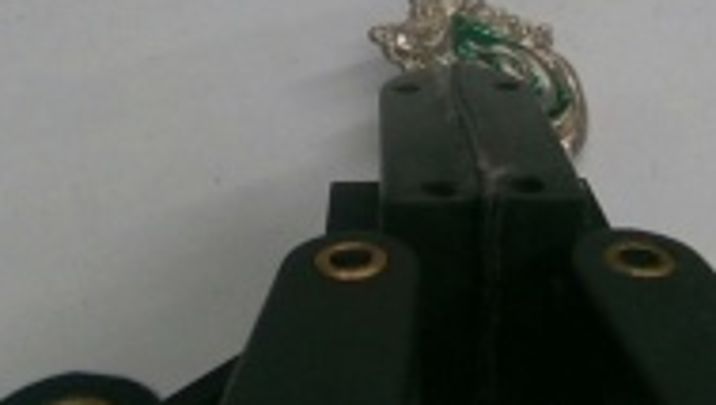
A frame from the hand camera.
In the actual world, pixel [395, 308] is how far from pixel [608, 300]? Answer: ~1.9 cm
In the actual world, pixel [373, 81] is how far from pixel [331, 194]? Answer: ~4.6 cm
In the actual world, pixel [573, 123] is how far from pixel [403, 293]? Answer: ~7.4 cm
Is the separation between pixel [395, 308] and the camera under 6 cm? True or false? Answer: False
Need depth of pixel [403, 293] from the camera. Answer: ~7.4 cm
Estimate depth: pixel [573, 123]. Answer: ~13.7 cm
